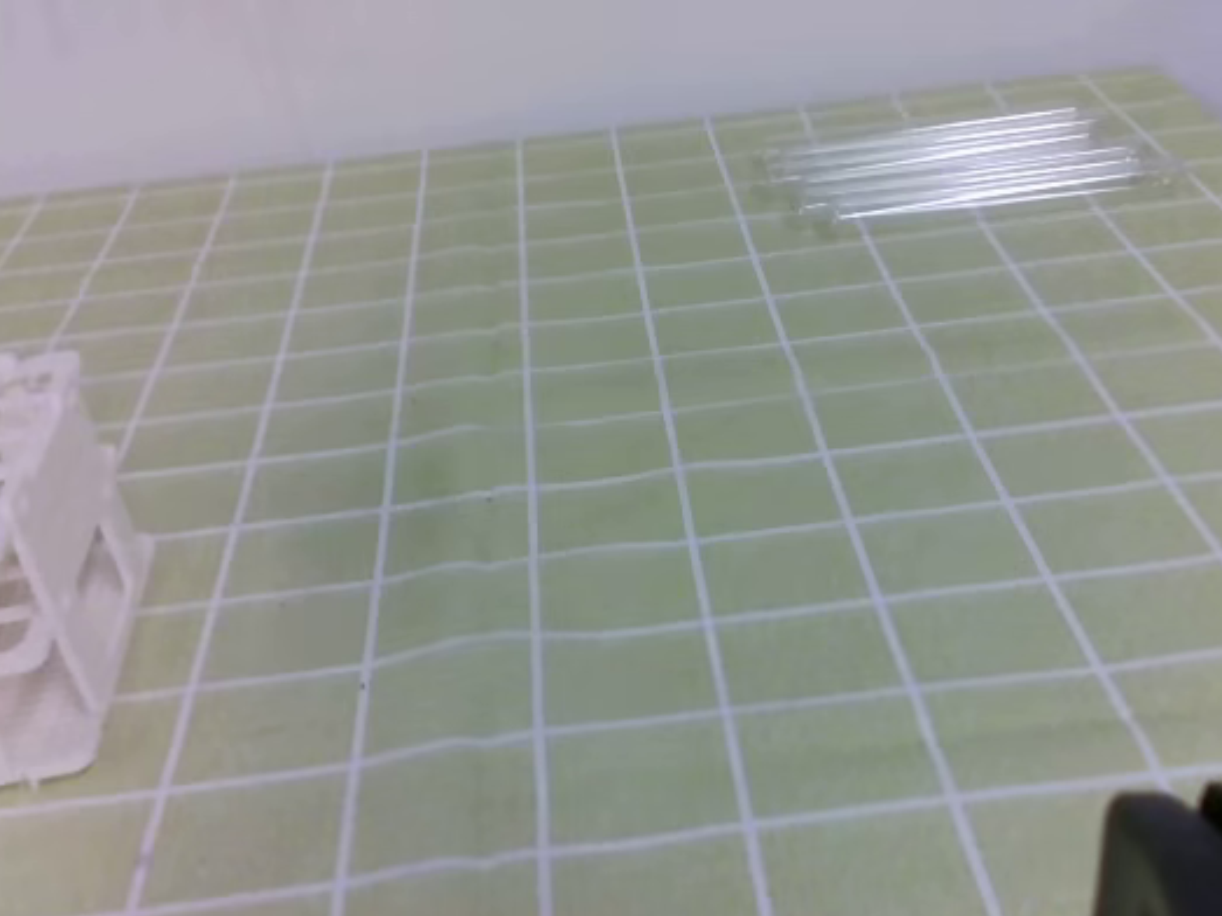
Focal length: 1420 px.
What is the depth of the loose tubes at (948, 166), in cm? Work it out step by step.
Actual span: about 16.1 cm
Endpoints: (775, 187), (1132, 145)
Apparent span = sqrt((1132 - 775)^2 + (187 - 145)^2) = 359 px
Distance from the camera = focal length * actual span / apparent span = 1420 * 16.1 / 359 = 63.7 cm
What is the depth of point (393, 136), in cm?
71.1
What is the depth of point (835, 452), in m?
0.456
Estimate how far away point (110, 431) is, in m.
0.508
